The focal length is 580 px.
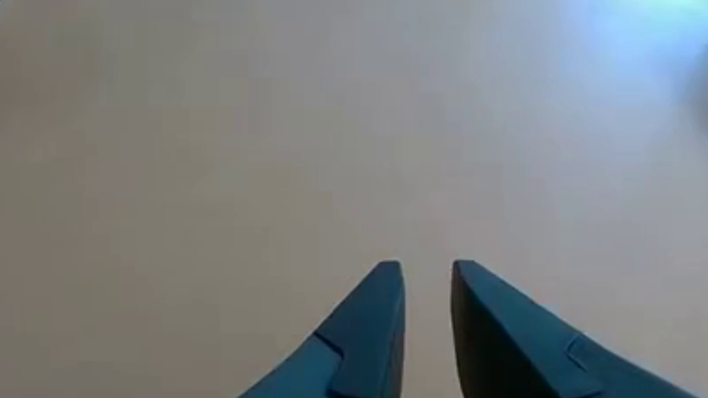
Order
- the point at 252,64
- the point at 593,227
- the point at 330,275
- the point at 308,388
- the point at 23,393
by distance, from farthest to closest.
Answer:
the point at 252,64 → the point at 593,227 → the point at 330,275 → the point at 23,393 → the point at 308,388

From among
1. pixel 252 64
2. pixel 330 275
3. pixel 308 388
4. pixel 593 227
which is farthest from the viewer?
pixel 252 64

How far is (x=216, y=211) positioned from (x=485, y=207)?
0.120m

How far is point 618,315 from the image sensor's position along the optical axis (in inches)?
9.20

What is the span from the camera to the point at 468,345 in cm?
9.3

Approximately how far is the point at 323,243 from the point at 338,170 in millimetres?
43

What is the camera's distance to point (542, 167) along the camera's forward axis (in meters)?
0.288

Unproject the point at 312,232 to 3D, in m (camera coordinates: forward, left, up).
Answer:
(0.244, 0.017, -0.014)

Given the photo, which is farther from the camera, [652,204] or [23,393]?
[652,204]

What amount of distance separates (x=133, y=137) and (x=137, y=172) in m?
0.023

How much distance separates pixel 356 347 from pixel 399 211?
189 mm

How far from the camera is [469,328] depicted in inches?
3.59

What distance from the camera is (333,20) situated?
13.93 inches

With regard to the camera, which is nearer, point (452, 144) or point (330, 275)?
point (330, 275)

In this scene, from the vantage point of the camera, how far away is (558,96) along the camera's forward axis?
0.330 meters

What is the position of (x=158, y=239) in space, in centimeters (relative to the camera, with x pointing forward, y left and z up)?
(23.4, 7.7, -1.6)

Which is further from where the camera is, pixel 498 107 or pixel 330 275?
pixel 498 107

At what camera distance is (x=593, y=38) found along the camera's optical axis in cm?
37.7

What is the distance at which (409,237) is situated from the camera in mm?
249

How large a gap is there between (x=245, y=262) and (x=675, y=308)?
0.182 meters

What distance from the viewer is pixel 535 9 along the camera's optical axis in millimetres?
392

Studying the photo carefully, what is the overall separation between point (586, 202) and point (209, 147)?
0.597 ft

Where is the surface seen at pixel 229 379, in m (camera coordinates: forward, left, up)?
(0.198, 0.042, -0.061)
